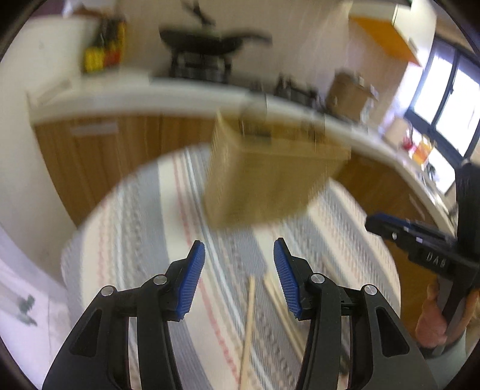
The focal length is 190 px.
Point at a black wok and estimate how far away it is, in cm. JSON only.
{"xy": [209, 41], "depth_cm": 38.7}
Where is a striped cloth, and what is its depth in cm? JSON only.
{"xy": [144, 240], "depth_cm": 21.1}
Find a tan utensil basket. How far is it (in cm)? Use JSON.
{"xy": [270, 177], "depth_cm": 20.4}
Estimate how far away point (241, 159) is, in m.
0.171
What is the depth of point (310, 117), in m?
0.453
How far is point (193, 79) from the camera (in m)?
0.421
